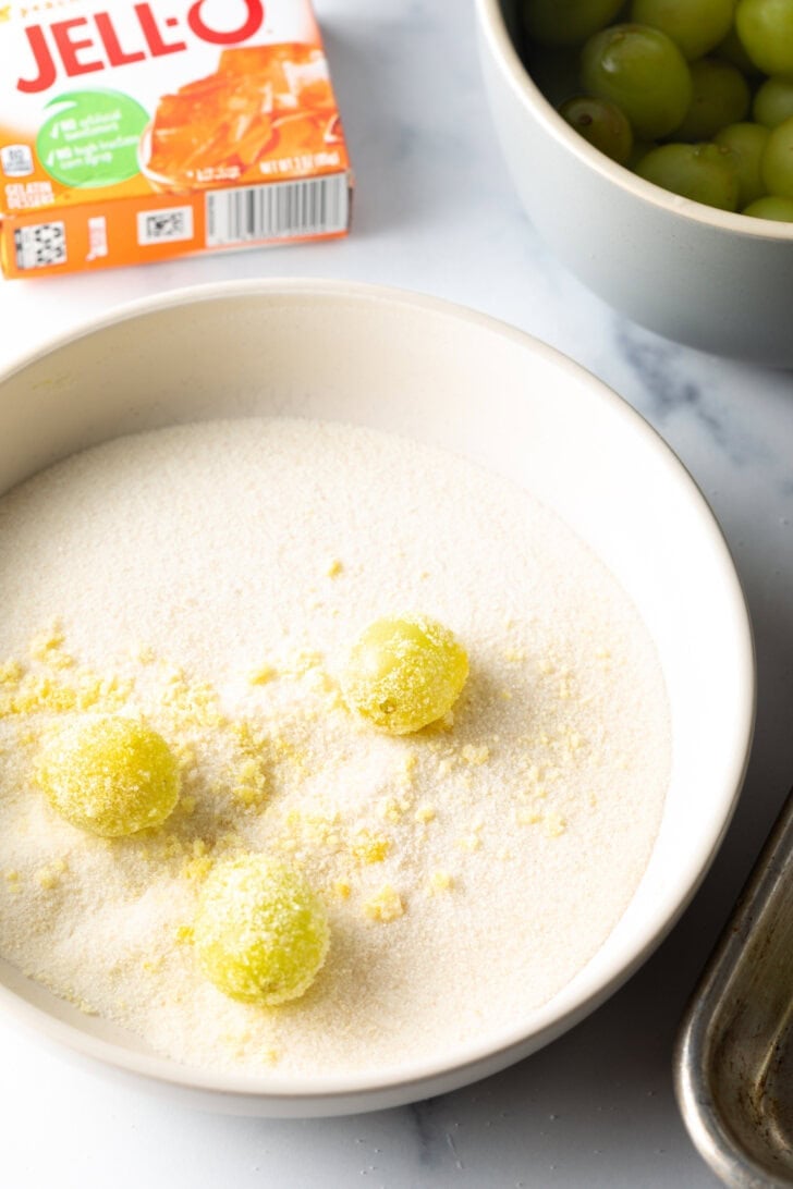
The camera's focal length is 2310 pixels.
### Measure the width of the sugar-coated grape @ (260, 931) from the image. Measure in centimetres.
2.5

### distance camera the barcode on box @ (277, 210)
Measure in centimetres.
53.6

### Taking depth into account, what's the distance between the barcode on box @ (277, 210) and the sugar-coated grape @ (260, 931) in centimetres?
18.9

### Okay, and how long is the barcode on box @ (277, 210) in centimetres?
3.3

